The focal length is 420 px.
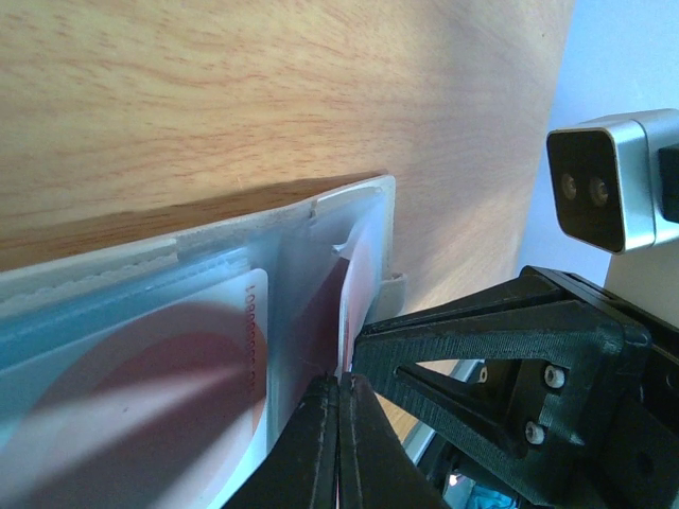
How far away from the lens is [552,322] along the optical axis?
127mm

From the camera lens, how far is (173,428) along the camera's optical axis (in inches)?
3.22

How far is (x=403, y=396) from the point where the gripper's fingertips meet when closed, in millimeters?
53

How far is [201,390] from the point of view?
0.086 m

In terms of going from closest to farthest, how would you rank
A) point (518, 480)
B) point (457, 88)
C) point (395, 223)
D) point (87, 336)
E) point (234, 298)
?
1. point (87, 336)
2. point (234, 298)
3. point (518, 480)
4. point (395, 223)
5. point (457, 88)

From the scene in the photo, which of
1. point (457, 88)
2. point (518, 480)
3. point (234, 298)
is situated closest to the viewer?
point (234, 298)

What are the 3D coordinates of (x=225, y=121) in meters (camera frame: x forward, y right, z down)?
(0.086, -0.023, -0.027)

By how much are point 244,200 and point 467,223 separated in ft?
0.714

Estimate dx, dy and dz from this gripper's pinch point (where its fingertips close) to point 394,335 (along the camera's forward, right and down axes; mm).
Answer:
(44, 19, -6)

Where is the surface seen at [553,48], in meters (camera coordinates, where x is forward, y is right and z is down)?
(0.424, 0.224, -0.209)

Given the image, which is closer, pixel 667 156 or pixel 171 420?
pixel 171 420

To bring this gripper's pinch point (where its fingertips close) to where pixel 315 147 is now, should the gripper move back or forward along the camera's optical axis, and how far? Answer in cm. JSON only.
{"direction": "forward", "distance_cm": 1.9}

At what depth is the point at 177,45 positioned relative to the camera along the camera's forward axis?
7.3 cm

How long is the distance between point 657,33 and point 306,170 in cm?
58.8

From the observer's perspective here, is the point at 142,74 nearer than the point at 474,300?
Yes

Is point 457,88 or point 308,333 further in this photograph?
point 457,88

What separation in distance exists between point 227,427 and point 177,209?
0.052 meters

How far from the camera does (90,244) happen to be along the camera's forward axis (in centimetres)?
6.8

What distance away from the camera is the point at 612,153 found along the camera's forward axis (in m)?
0.125

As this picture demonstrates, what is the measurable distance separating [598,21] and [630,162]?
522 mm

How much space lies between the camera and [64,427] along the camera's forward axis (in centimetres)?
6.3

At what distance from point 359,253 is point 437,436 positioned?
279mm

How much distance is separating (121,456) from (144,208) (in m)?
0.044

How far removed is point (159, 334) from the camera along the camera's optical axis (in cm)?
7.5

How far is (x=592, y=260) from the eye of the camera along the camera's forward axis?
575mm

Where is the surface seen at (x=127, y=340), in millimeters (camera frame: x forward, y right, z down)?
(70, -35, 15)

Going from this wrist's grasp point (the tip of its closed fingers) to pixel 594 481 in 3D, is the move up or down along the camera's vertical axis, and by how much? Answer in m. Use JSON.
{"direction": "down", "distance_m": 0.037}
